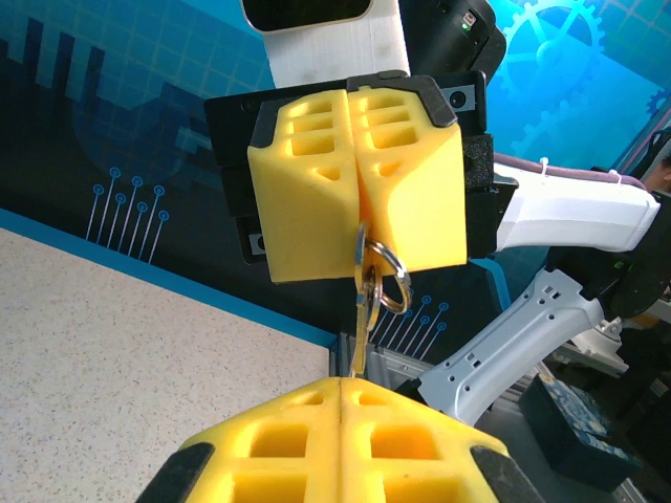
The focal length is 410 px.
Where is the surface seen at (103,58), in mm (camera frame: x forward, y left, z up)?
(592, 340, 283)

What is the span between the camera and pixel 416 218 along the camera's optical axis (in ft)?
0.27

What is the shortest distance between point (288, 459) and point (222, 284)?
704 millimetres

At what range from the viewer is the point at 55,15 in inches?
22.45

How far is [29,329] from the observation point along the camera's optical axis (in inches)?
19.01

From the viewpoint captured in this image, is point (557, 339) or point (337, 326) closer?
point (557, 339)

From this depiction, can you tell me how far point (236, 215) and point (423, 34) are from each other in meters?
0.13

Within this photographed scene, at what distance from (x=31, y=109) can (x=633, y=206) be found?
0.79m

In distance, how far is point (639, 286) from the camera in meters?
0.37

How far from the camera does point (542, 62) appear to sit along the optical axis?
59.7 cm

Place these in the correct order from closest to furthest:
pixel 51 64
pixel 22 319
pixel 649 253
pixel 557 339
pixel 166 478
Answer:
pixel 166 478 < pixel 649 253 < pixel 557 339 < pixel 22 319 < pixel 51 64

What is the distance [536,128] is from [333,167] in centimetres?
65.6

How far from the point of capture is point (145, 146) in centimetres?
64.2

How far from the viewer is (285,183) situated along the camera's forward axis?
88mm

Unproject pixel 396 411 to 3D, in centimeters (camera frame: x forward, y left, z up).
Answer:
(7.4, -1.1, -2.9)

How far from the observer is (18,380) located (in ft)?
1.39

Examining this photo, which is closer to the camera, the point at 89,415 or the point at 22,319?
the point at 89,415
